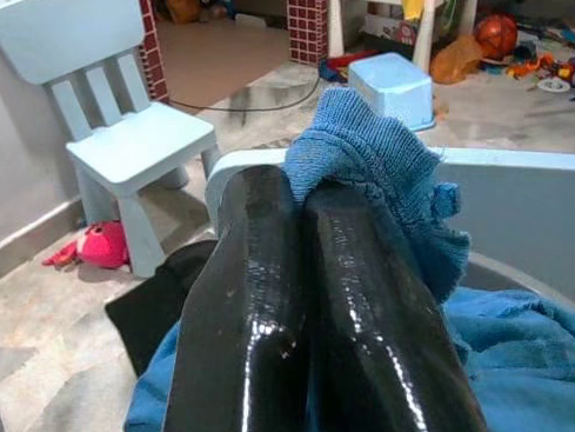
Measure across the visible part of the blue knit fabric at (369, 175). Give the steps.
Actual size ≈ 4.3 cm
Opposite edges: (306, 132), (469, 245)
Apparent size = √((469 − 306)² + (245 − 132)²) = 198 px
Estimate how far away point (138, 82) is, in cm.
131.0
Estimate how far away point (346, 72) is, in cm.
198.9
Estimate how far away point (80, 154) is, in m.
1.175
